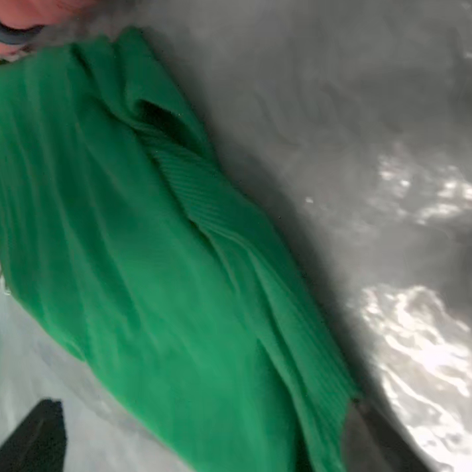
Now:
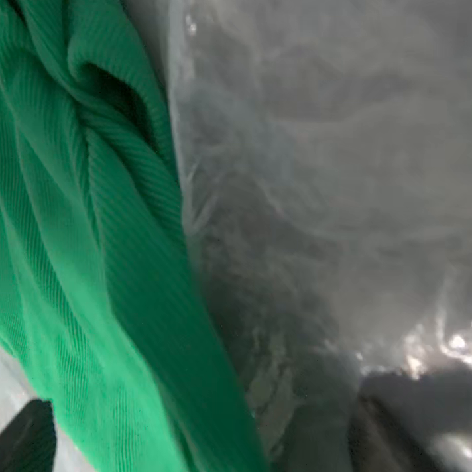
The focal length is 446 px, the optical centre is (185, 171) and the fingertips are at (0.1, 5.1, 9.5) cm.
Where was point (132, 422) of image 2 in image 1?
[186, 385]
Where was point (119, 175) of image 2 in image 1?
[184, 176]
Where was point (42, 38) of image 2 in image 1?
[107, 86]
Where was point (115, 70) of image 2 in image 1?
[161, 103]
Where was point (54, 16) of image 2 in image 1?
[111, 70]
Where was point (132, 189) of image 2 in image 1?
[194, 186]
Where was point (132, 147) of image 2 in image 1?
[188, 155]
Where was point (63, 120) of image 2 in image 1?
[127, 144]
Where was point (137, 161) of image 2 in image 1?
[195, 165]
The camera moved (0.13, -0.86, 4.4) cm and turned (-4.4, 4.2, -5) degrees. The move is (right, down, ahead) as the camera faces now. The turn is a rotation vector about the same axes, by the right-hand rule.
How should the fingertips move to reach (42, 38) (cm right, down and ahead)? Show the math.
In image 1: (107, 86)
Lens distortion: small
Without the rotation = (107, 86) rotated by (4.4, -4.2, 5) degrees = (81, 40)
Disparity in x = 81 − 42 = 39 px
Pixels from centre = 81 − 185 = -104 px
Depth = (focal length × move right − pixels from centre × move ahead) / disparity = (446 × 0.13 − (-104) × 4.4) / 39 = (57.98 − (-457.6)) / 39 = 515.58 / 39 = 13.2 cm
Right of the camera ≈ -4.2 cm
Down from the camera ≈ -3.7 cm
Offset = (right, down, depth) − fingertips = (-4.2, -3.7, 13.2) − (0.1, 5.1, 9.5) = (-4.3, -8.8, 3.7) cm
If I closed now, would that point be between the fingertips? no
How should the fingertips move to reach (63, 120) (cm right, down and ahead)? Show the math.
In image 1: (127, 144)
Lens distortion: small
Without the rotation = (127, 144) rotated by (4.4, -4.2, 5) degrees = (97, 102)
Disparity in x = 97 − 63 = 34 px
Pixels from centre = 97 − 185 = -88 px
Depth = (focal length × move right − pixels from centre × move ahead) / disparity = (446 × 0.13 − (-88) × 4.4) / 34 = (57.98 − (-387.2)) / 34 = 445.18 / 34 = 13.1 cm
Right of the camera = (x − centre x) × depth / focal length = (63 − 185) × 13.1 / 446 = -3.6 cm
Down from the camera = (y − centre y) × depth / focal length = (120 − 171) × 13.1 / 446 = -1.5 cm
Offset = (right, down, depth) − fingertips = (-3.6, -1.5, 13.1) − (0.1, 5.1, 9.5) = (-3.7, -6.6, 3.6) cm
If I closed now, would that point be between the fingertips? no
